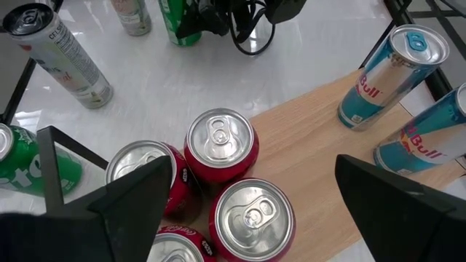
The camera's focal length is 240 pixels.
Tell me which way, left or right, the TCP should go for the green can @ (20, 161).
Left.
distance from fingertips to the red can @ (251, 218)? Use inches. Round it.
Distance is 3 inches.
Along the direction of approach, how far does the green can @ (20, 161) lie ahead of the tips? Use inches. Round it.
5 inches from the fingertips.
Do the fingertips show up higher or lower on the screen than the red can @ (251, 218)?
The fingertips are higher in the 2D image.
